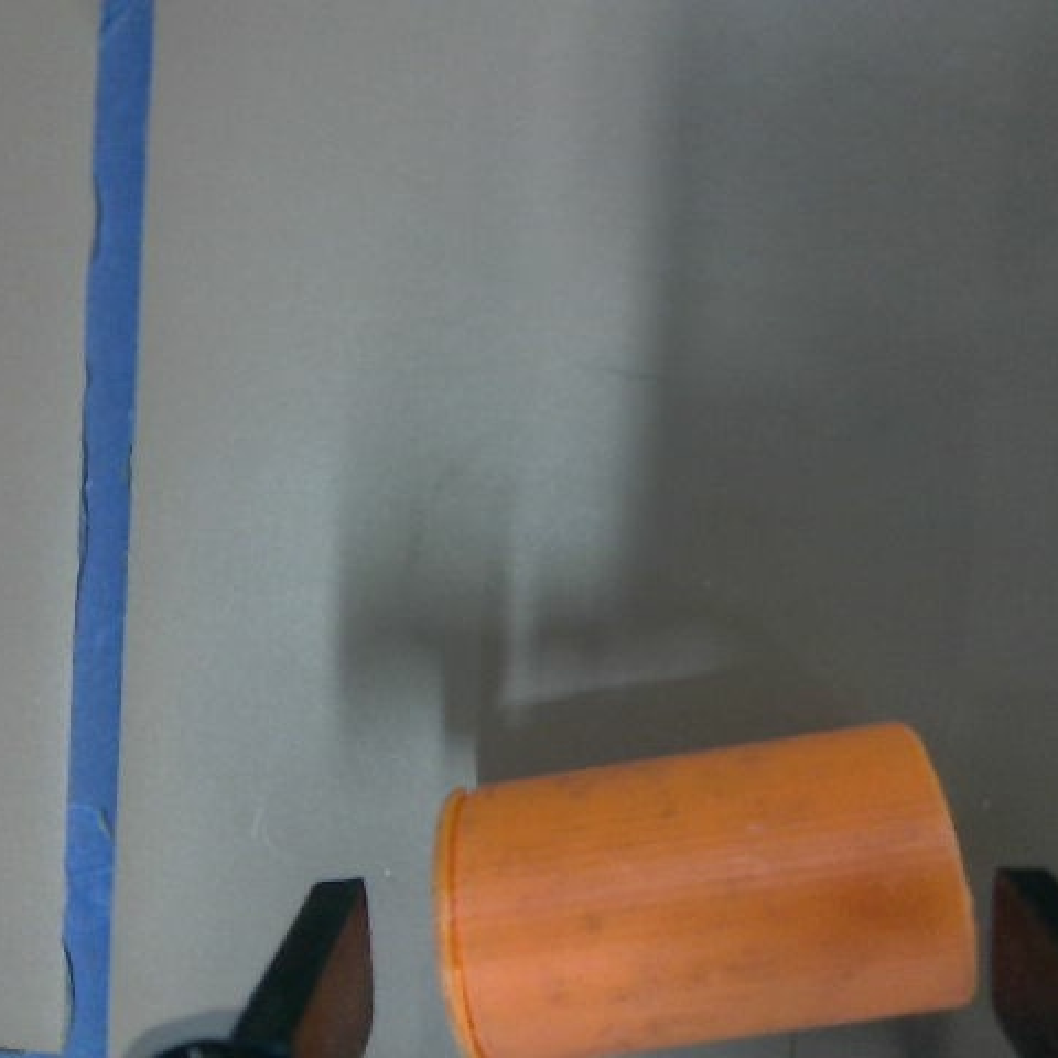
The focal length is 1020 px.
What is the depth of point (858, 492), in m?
0.186
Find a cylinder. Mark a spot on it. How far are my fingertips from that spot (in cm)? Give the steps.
Where the fingertips would meet: pixel (671, 899), depth ≈ 16.0 cm
Cylinder: pixel (704, 884), depth ≈ 15.8 cm
Forward = object depth − fingertip depth = 15.8 − 16.0 = -0.2 cm
Right of the fingertips ≈ 0.5 cm
Down from the fingertips ≈ -0.3 cm
Distance = √(forward² + right² + down²) = √((-0.2)² + 0.5² + (-0.3)²) = 0.6 cm
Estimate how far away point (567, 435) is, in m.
0.187
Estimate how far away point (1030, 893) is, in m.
0.137
